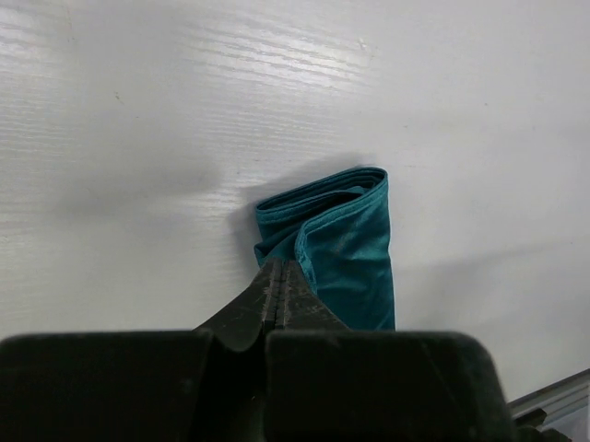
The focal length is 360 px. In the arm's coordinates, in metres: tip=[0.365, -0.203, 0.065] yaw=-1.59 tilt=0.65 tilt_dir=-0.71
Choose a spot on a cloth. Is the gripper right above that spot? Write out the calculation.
Cloth: pixel (328, 225)
Spot straight below the gripper: (242, 220)
Gap right in the image ≈ 0.047 m
Gap up in the image ≈ -0.008 m
Image right, in the arm's axes = (cos(yaw), sin(yaw)) = (cos(-1.59), sin(-1.59)) = (-0.019, -1.000)
Image up, in the arm's axes = (-sin(yaw), cos(yaw)) = (1.000, -0.019)
Move = gap right × image right + gap up × image up = 0.047 × (-0.019, -1.000) + (-0.008) × (1.000, -0.019) = (-0.009, -0.047) m
New position = tip + move = (0.365, -0.203) + (-0.009, -0.047) = (0.356, -0.250) m
Distance to move = √((-0.009)² + (-0.047)²) = 0.048 m
Lined up (within 0.02 m)? 0.048 ≥ 0.02, so no
